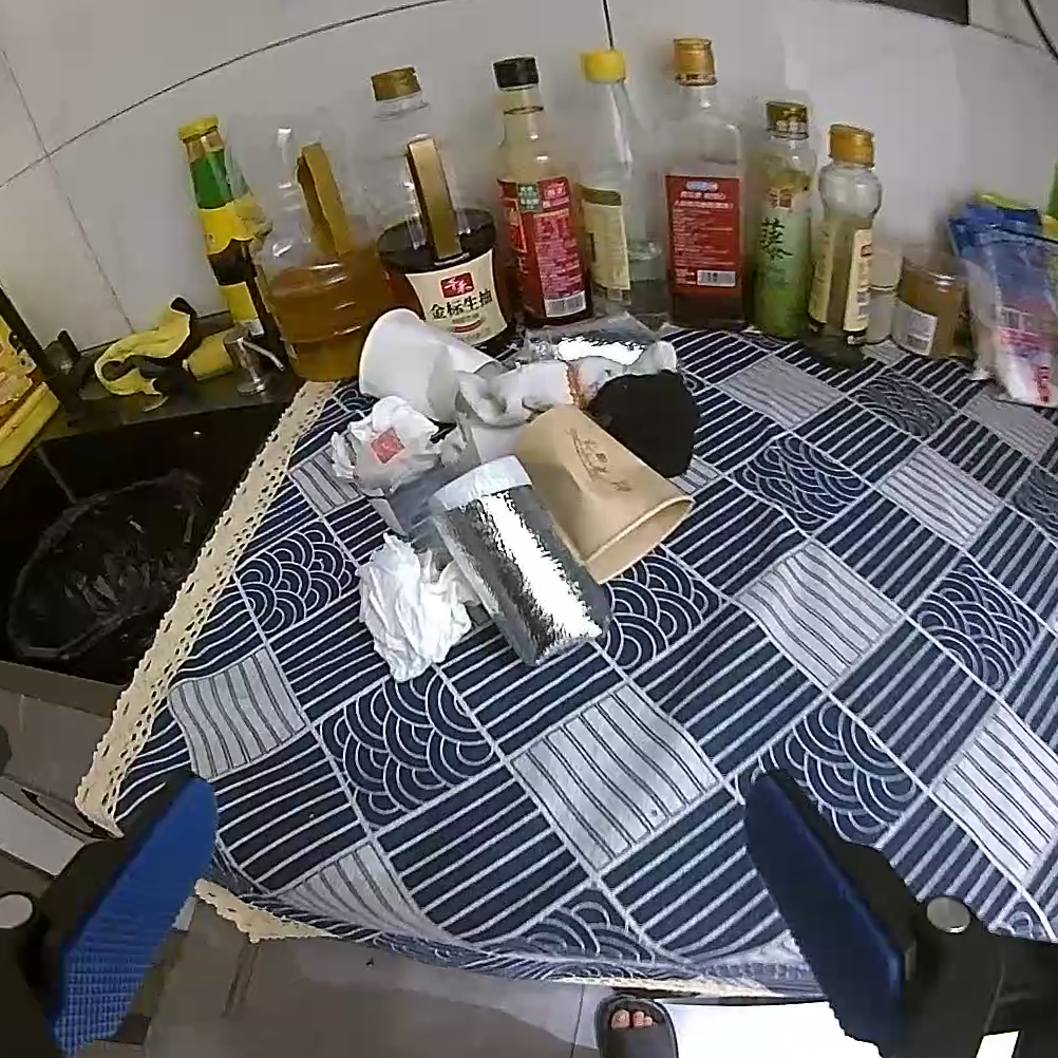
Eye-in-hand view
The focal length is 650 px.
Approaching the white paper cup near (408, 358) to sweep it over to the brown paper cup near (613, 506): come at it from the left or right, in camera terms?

left

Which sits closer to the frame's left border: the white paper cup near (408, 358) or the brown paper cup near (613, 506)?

the white paper cup

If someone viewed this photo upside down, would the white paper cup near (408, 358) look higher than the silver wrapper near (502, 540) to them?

no

